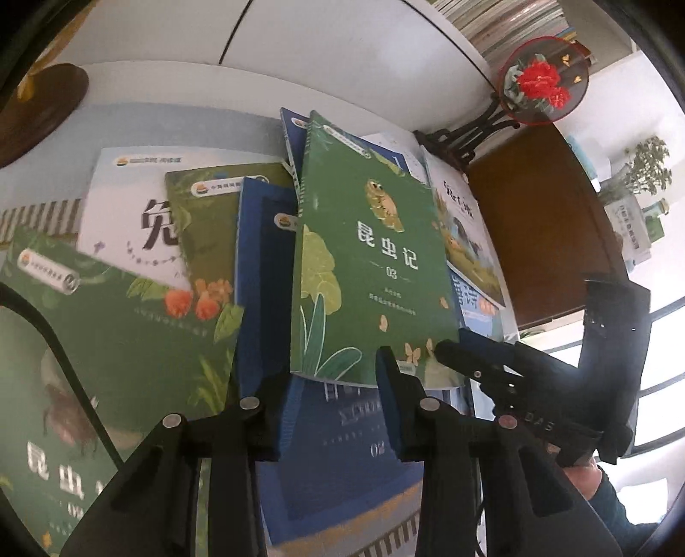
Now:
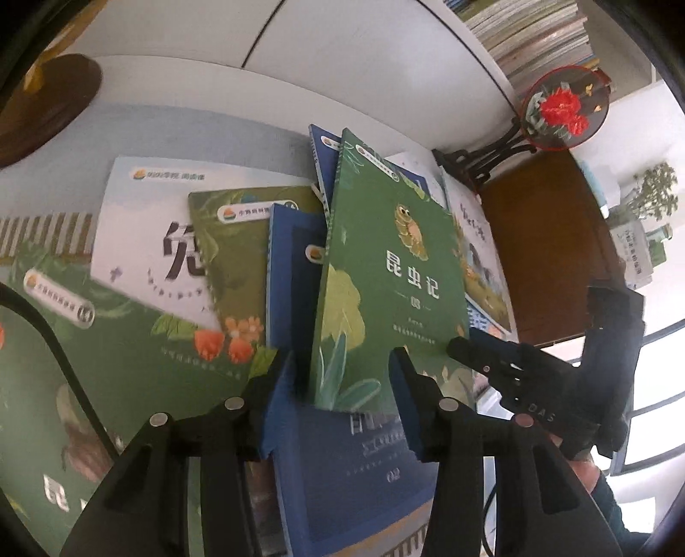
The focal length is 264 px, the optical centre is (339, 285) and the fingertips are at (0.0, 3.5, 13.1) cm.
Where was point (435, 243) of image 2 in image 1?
[411, 215]
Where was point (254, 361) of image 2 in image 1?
[219, 319]
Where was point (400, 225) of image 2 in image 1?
[372, 198]
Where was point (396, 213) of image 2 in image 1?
[367, 187]
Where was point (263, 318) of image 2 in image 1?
[232, 281]
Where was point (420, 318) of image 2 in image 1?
[397, 288]
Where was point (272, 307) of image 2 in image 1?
[240, 270]
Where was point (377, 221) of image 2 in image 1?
[348, 195]
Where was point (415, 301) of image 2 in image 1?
[391, 271]
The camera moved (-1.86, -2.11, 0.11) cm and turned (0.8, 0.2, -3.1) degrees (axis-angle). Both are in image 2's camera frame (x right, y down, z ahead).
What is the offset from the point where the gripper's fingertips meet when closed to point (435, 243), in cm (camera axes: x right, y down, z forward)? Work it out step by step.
Match in image 1: (411, 215)
Lens distortion: small
Without the rotation = (411, 215) rotated by (-0.8, -0.2, 3.1) degrees = (413, 223)
Parallax in x = 413 - 435 = -22 px
Pixels from centre = 413 - 339 = 74 px
Depth = (focal length × move right - pixels from centre × move ahead) / parallax = (264 × (-1.86) - 74 × 0.11) / (-22) = (-491.04 - 8.14) / (-22) = -499.18 / (-22) = 22.7 cm
Right of the camera ≈ 8.7 cm
Down from the camera ≈ -3.9 cm
Offset = (right, down, depth) - fingertips = (8.7, -3.9, 22.7) - (0.0, 3.5, 13.1) = (8.7, -7.4, 9.6) cm
Would the fingertips close on that exact spot? no
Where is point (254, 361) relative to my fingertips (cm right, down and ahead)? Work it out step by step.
Match in image 1: (219, 319)
Lens distortion: small
Without the rotation = (219, 319) rotated by (-0.8, -0.2, 3.1) degrees = (216, 316)
Parallax in y = 316 - 361 = -45 px
Pixels from centre = 316 - 285 = 31 px
Depth = (focal length × move down - pixels from centre × move ahead) / parallax = (264 × (-2.11) - 31 × 0.11) / (-45) = (-557.04 - 3.41) / (-45) = -560.45 / (-45) = 12.5 cm
Right of the camera ≈ -4.3 cm
Down from the camera ≈ 3.8 cm
Offset = (right, down, depth) - fingertips = (-4.3, 3.8, 12.5) - (0.0, 3.5, 13.1) = (-4.3, 0.3, -0.6) cm
Would the fingertips close on that exact spot? maybe
